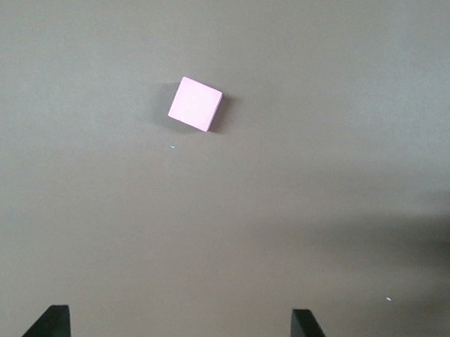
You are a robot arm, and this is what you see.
How about the pink block, does it exceed 0.1 m across? Answer: No.
In this picture, how far from the camera is the pink block? (Unit: meters) Just the number. Answer: 0.528
